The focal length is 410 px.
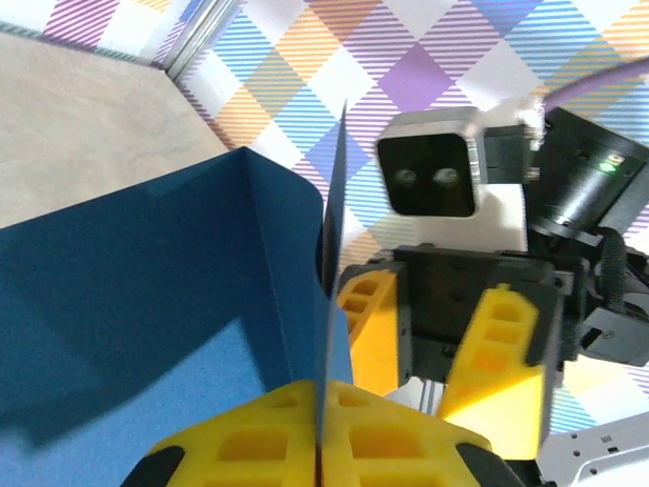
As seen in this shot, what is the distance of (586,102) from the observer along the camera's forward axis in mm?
539

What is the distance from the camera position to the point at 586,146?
0.694 feet

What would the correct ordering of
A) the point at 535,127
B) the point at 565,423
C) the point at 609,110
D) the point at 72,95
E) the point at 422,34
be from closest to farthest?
the point at 535,127 → the point at 72,95 → the point at 609,110 → the point at 422,34 → the point at 565,423

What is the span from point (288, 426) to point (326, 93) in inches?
28.12

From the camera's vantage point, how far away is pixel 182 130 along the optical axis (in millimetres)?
641

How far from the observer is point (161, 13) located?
66.4 centimetres

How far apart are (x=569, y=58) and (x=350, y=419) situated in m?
0.697

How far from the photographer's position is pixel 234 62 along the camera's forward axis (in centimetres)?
75.9

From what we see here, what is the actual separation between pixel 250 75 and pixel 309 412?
77.3 centimetres

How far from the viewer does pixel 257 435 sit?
71mm

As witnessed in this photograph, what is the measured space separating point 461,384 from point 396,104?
0.629m

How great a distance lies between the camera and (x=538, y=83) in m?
0.617

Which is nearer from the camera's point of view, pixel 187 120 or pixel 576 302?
pixel 576 302

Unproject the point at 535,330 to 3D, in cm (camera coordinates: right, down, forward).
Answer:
(7.1, 2.9, 14.0)

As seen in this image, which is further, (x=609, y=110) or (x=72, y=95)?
(x=609, y=110)

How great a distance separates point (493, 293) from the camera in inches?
6.17

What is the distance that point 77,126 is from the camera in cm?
46.0

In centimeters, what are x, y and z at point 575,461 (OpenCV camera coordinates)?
(23.5, 20.3, 38.6)

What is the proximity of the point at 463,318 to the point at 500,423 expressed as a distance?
0.232 ft

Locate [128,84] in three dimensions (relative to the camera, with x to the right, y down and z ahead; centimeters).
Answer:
(-29.5, -24.0, 61.3)

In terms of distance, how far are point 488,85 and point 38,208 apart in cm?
61.7

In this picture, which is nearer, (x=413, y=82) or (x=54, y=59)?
(x=54, y=59)

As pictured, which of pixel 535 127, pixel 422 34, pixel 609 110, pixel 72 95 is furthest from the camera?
pixel 422 34
